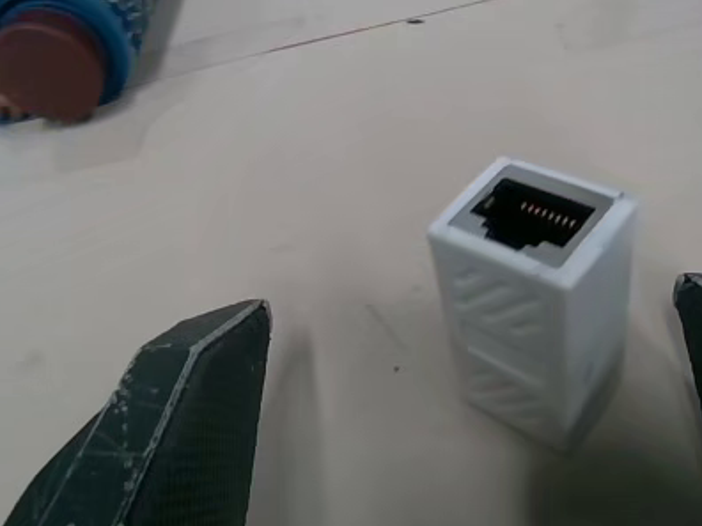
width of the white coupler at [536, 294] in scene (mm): 27
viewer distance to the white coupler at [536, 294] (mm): 81
